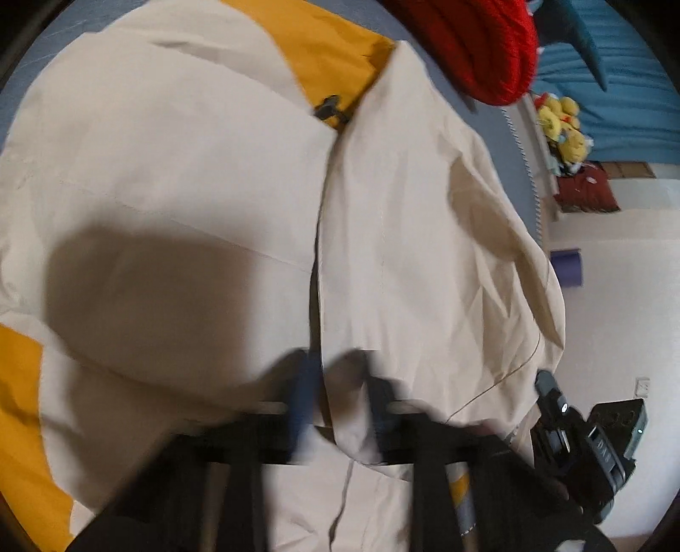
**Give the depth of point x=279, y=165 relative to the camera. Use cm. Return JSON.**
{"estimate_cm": 11.6}

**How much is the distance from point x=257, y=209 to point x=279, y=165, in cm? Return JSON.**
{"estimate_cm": 2.6}

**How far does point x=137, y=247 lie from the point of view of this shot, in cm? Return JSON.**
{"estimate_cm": 7.9}

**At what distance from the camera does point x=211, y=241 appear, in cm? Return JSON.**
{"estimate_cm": 9.9}

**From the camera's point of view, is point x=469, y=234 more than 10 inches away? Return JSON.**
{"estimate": false}

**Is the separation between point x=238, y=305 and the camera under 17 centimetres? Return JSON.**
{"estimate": true}

